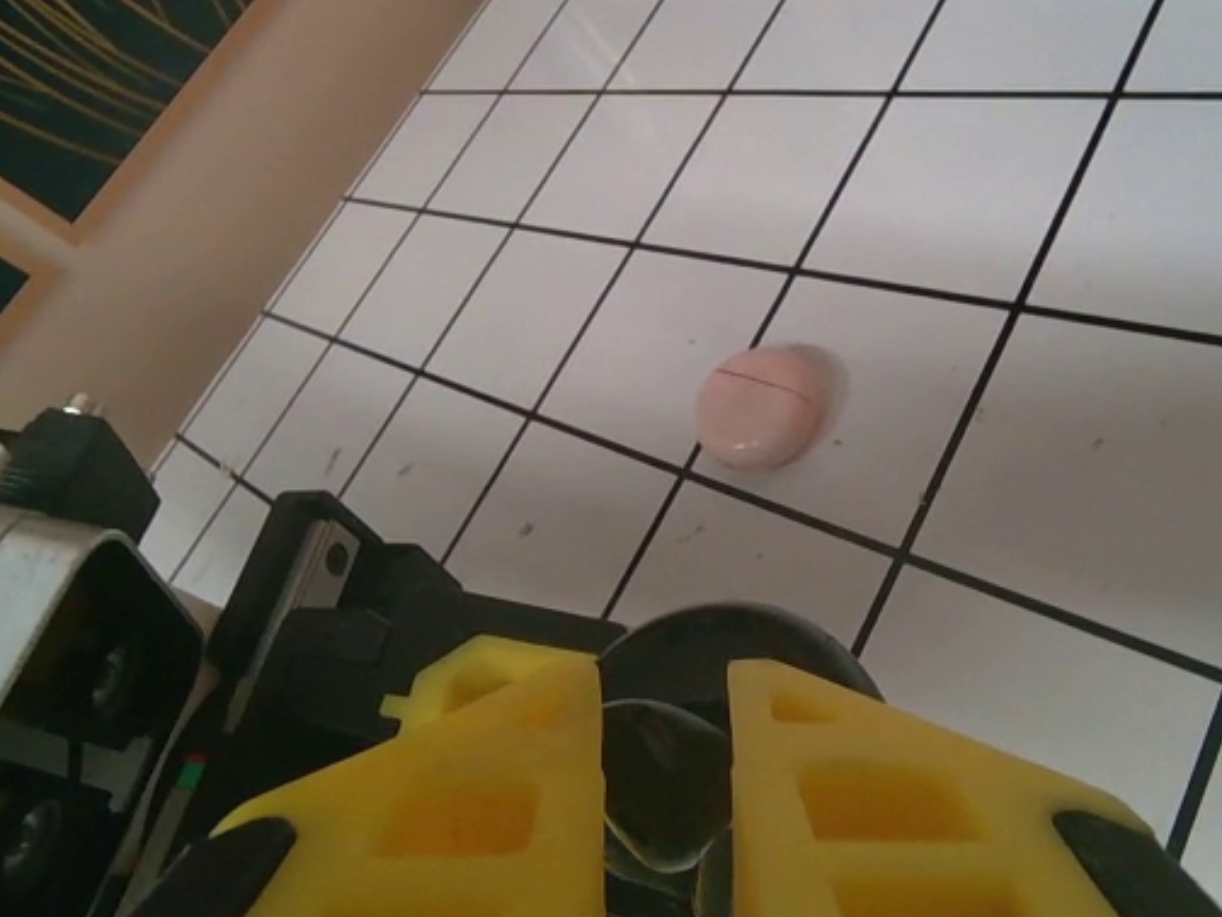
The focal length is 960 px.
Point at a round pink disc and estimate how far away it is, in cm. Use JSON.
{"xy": [767, 396], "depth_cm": 35.8}
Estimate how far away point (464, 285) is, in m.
0.547
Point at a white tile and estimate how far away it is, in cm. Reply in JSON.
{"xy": [1116, 488], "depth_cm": 29.1}
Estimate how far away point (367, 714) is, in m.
0.144
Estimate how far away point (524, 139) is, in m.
0.595
